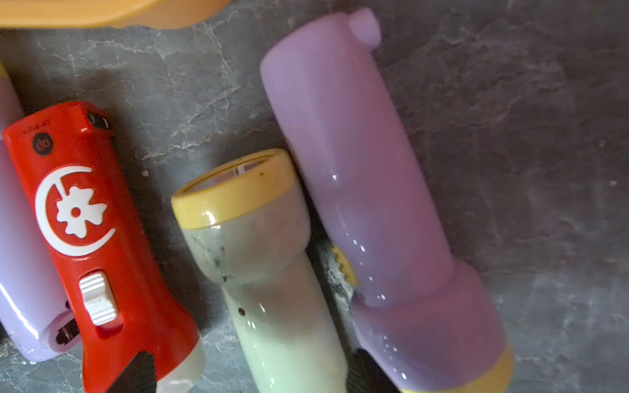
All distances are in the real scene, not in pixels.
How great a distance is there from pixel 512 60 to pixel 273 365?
0.134 meters

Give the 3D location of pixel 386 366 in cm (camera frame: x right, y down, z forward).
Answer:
(2.1, 5.1, 11.9)

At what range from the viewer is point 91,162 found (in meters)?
0.115

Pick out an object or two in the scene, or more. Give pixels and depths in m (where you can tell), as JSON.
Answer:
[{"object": "red flashlight", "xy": [84, 222], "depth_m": 0.112}, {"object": "orange tray", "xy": [35, 8]}]

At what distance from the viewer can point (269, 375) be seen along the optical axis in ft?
0.407

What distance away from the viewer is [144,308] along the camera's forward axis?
122 mm

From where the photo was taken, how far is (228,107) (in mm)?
136

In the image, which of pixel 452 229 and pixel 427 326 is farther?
pixel 452 229

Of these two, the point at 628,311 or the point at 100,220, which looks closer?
the point at 100,220

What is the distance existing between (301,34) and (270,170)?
40 mm

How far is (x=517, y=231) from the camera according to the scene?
15.1 centimetres

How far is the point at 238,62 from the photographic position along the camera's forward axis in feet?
0.434

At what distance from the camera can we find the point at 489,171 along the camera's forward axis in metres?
0.145

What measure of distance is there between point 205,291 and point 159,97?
0.086 metres

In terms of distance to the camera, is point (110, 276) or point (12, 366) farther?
point (12, 366)

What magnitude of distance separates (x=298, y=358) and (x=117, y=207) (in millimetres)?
86

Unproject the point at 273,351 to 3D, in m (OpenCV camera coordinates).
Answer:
(-0.016, 0.051, 0.121)

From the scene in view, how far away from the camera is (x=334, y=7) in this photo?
130 mm
